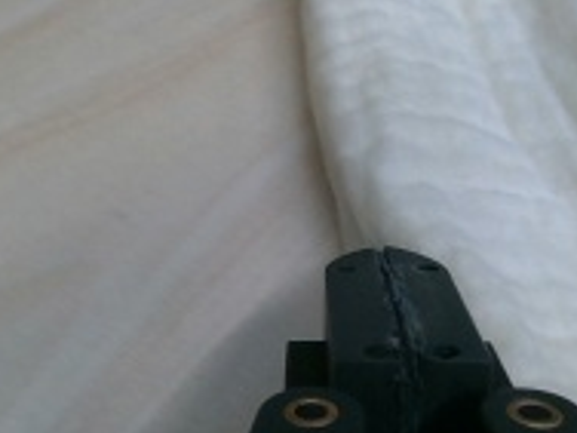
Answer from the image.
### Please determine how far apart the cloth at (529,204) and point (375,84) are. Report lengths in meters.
Around 0.038 meters

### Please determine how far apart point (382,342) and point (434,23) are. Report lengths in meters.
Around 0.099 meters

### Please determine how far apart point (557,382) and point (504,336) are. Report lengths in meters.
Around 0.010 meters

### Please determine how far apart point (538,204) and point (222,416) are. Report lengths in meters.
Around 0.068 meters

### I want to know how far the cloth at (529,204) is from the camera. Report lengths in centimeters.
Around 12.1 centimeters

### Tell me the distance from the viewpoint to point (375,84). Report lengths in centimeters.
Around 13.3 centimeters

